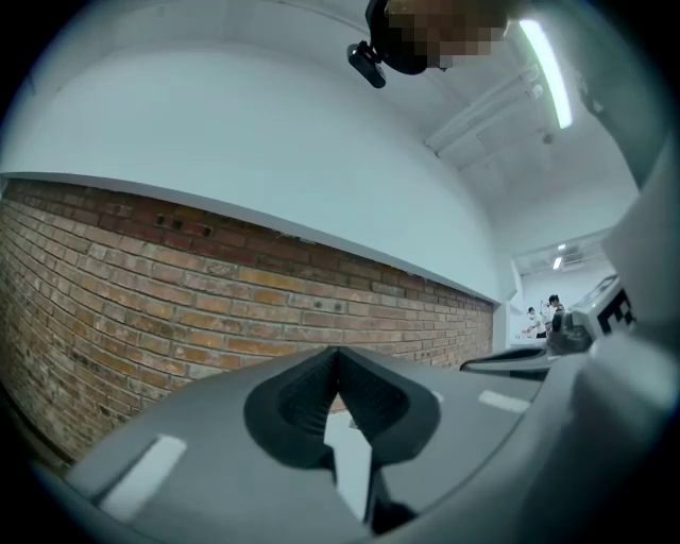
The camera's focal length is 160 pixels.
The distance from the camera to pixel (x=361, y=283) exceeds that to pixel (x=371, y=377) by 62.4 cm.
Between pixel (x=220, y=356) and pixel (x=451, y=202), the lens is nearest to pixel (x=220, y=356).
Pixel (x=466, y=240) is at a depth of 117.6 cm.
